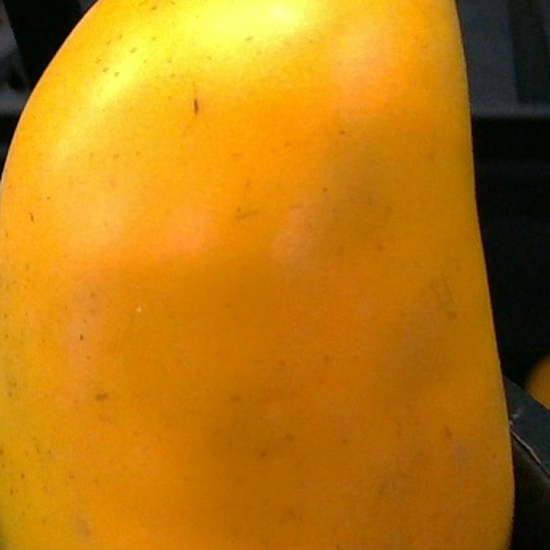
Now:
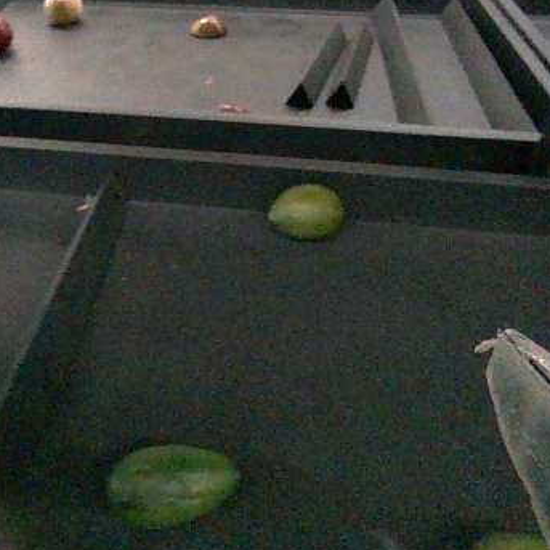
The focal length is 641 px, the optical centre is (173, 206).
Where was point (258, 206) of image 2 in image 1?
hidden
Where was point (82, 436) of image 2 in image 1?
hidden
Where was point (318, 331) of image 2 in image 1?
hidden
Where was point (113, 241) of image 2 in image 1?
hidden
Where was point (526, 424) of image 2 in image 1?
on the gripper
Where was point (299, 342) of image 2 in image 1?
hidden
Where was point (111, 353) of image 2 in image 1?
hidden
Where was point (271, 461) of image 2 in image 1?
hidden
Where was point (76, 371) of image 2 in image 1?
hidden
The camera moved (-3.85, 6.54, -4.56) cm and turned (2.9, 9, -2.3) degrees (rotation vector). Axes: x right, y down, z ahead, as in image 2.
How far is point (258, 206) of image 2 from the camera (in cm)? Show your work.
Same point in image 1: hidden, so can't triangulate
Estimated depth ≈ 83.3 cm
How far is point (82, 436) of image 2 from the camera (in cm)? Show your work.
Same point in image 1: hidden, so can't triangulate
Estimated depth ≈ 54.0 cm
